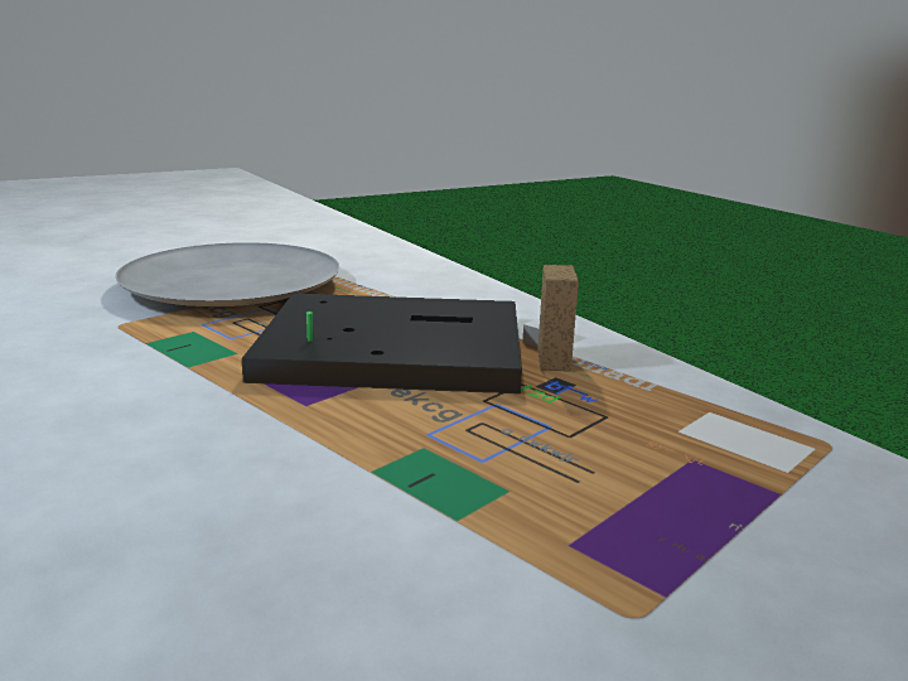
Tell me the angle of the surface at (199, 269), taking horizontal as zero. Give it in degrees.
approximately 2°
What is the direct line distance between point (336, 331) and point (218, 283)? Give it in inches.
approximately 8.8 inches
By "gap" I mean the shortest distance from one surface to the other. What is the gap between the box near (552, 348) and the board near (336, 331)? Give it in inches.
approximately 0.7 inches
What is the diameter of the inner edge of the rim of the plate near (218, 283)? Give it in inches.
approximately 8.3 inches
